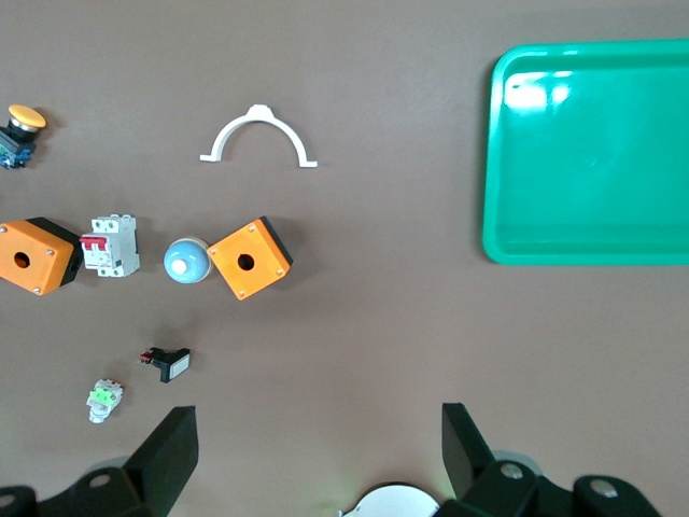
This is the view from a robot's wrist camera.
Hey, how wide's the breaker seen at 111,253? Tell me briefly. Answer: I'd estimate 64 mm.
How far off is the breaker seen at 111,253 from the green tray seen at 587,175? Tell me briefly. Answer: 613 mm
